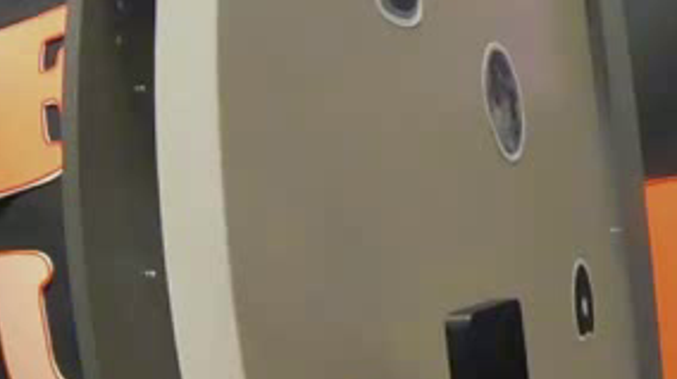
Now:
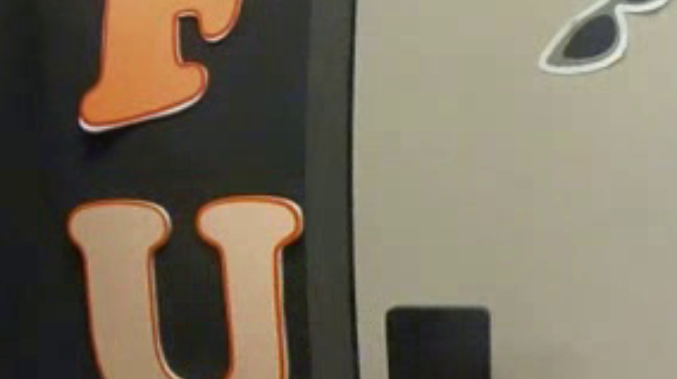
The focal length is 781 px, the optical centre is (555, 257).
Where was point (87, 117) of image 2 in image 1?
out of view
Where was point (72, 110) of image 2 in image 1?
out of view
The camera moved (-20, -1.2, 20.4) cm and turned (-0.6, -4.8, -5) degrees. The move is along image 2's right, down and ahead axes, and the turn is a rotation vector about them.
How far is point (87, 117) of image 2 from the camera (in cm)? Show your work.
Same point in image 1: out of view, so can't triangulate
Depth by eye: about 75.4 cm
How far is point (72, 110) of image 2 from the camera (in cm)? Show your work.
Same point in image 1: out of view, so can't triangulate
Depth by eye: about 75.5 cm
